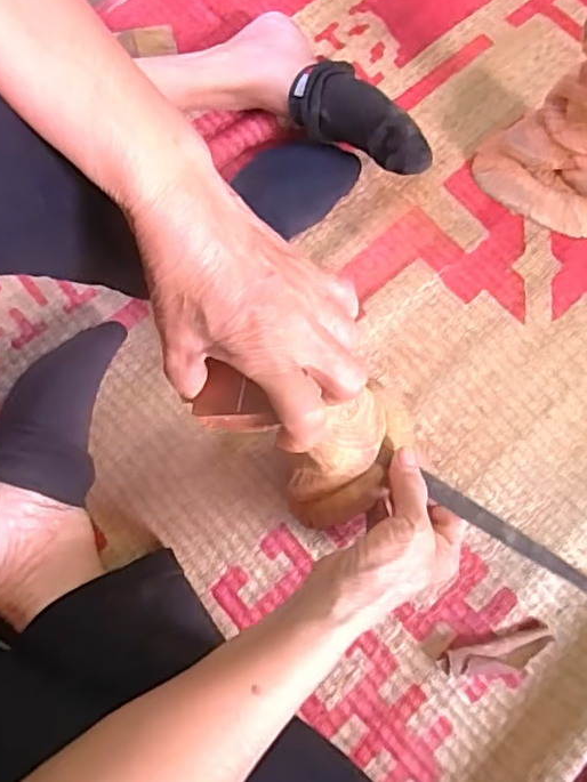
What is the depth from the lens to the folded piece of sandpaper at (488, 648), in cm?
48.0
